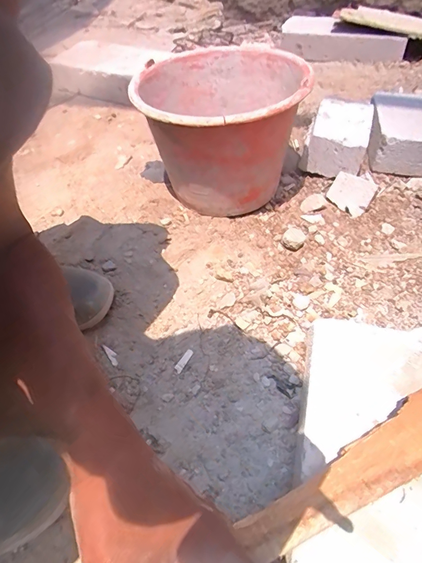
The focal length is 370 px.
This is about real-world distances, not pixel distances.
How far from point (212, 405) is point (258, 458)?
0.269 feet

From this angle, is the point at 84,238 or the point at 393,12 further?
the point at 393,12

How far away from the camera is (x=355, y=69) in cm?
105.2

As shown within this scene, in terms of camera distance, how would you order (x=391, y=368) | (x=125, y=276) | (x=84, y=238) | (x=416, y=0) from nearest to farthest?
1. (x=391, y=368)
2. (x=125, y=276)
3. (x=84, y=238)
4. (x=416, y=0)

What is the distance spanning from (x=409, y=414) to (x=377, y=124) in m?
0.60

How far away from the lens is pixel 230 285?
0.56 meters

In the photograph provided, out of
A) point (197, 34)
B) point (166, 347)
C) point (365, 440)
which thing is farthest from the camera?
point (197, 34)

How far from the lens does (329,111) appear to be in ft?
2.44

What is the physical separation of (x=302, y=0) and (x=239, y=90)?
79.6cm

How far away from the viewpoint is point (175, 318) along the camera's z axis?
53.6 cm

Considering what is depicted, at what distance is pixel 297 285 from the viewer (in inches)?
21.99

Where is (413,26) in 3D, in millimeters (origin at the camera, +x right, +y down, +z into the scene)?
(574, -723, 1059)

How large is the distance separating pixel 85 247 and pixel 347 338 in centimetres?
43.7

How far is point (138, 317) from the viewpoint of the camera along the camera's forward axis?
538mm

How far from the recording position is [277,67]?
0.62 metres

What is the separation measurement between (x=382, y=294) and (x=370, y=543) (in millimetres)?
334

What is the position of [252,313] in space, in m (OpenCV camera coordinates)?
(0.059, 0.046, 0.529)

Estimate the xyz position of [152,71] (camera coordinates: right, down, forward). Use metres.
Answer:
(-0.098, -0.348, 0.621)

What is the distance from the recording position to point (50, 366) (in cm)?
25.4

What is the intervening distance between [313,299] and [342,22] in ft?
3.22

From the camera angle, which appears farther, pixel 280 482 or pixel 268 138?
pixel 268 138

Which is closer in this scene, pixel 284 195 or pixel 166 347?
pixel 166 347

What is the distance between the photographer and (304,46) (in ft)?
3.69
